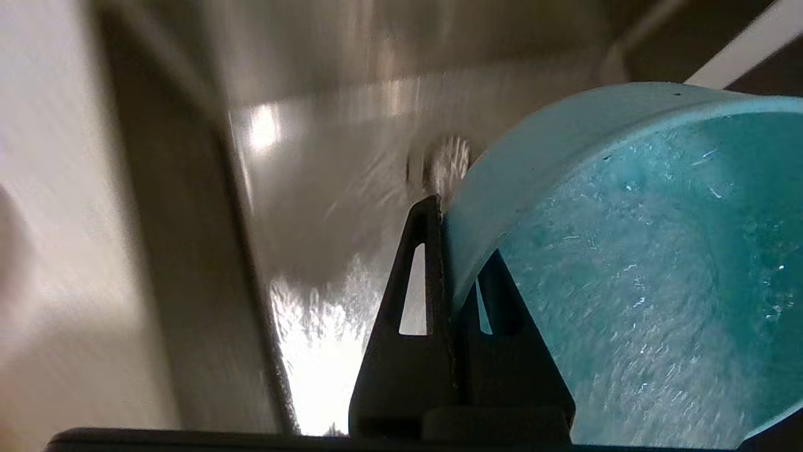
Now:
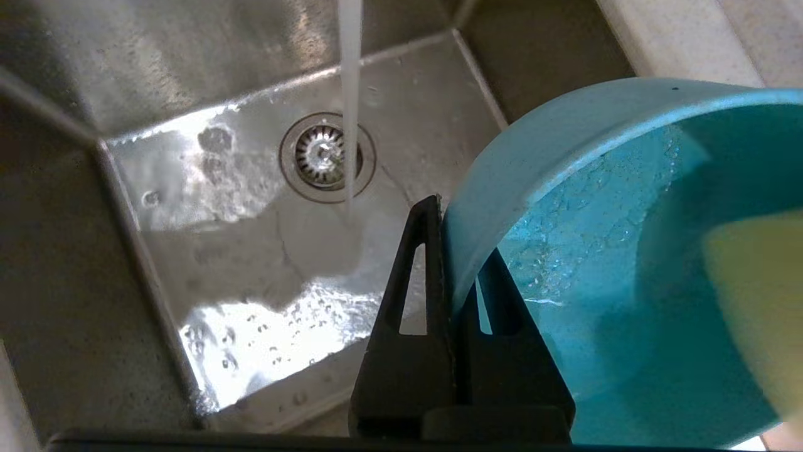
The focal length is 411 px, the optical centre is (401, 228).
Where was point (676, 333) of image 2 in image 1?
out of view
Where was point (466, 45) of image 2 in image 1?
[626, 67]
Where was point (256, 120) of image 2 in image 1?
[390, 116]
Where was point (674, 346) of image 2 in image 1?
out of view
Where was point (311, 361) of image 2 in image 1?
hidden
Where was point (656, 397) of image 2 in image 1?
out of view
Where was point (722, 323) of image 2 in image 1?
out of view
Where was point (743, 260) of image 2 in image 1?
out of view
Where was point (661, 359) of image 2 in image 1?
out of view
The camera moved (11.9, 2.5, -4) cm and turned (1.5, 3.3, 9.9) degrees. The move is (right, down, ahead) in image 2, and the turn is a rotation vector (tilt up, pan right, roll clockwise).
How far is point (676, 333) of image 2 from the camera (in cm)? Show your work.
Match in image 1: out of view, so can't triangulate
Depth by eye ~ 15.6 cm
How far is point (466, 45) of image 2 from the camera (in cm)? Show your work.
Match in image 1: (626, 67)
Lens distortion: small
Without the rotation = (626, 67) rotated by (-1.5, -3.3, -9.9) degrees = (565, 51)
Shift in x = 565 - 466 = 99 px
Pixels from centre = 565 - 401 = 164 px
Depth = (focal length * move right - pixels from centre * move ahead) / shift = (411 * 11.9 - 164 * (-4)) / 99 = (4890.9 - (-656)) / 99 = 5546.9 / 99 = 56.0 cm
